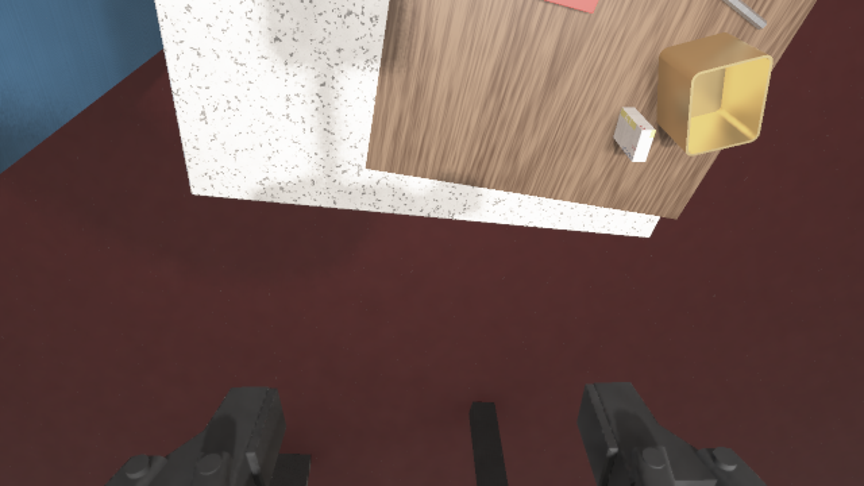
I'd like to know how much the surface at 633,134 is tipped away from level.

89°.

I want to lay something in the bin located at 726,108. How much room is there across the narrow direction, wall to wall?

56 mm.

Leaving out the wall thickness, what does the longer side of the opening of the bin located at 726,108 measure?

71 mm.

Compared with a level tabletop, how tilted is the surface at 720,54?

90°.

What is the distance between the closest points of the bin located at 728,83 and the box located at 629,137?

21 mm.

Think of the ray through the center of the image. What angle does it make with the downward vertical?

38°.

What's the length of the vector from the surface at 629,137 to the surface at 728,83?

99 mm.

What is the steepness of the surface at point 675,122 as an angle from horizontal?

90°.

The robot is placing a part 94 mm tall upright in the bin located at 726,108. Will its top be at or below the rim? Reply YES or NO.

NO.

